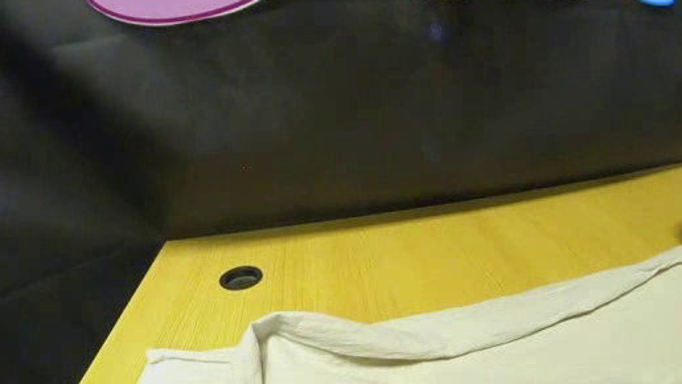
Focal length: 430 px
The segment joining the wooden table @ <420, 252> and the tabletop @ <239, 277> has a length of 22.1 cm.
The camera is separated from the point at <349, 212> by 57.1 cm.
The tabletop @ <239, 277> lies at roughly 48.1 cm from the camera.
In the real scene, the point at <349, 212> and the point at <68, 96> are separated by 39.7 cm, point to point.
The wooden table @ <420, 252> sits 50.5 cm from the camera.
